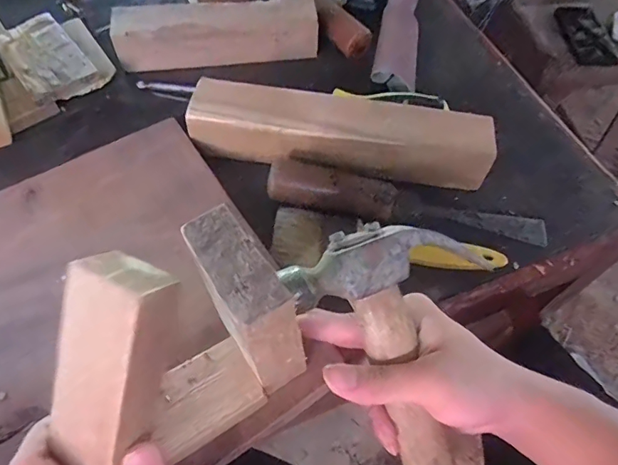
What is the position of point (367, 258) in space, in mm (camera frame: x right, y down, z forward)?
(32, 14, 254)

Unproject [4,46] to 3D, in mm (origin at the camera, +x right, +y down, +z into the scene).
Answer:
(-286, -175, 439)

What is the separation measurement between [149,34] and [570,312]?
3.630 feet

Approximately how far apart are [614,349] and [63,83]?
4.008ft

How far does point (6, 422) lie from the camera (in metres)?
0.279

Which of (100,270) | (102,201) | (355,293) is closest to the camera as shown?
(100,270)

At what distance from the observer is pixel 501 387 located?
26.3 cm

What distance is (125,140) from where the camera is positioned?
38.9 cm

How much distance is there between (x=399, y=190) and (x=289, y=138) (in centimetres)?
9.8

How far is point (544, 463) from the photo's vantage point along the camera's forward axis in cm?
29.8

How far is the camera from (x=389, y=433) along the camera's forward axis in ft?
0.909

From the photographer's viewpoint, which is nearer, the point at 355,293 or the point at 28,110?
the point at 355,293

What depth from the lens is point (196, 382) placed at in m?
0.270

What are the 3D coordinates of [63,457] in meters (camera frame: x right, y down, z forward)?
(-0.119, 0.109, 0.226)

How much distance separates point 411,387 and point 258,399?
0.283ft

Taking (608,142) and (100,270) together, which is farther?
(608,142)

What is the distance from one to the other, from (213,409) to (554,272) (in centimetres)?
27.8

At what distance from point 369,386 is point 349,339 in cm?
3.3

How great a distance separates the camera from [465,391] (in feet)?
0.830

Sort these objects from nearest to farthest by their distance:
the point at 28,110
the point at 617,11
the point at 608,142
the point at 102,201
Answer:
the point at 102,201 → the point at 28,110 → the point at 617,11 → the point at 608,142

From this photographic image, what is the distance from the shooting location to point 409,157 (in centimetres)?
37.4

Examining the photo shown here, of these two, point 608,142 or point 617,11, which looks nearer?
point 617,11

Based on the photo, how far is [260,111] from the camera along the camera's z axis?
14.90 inches
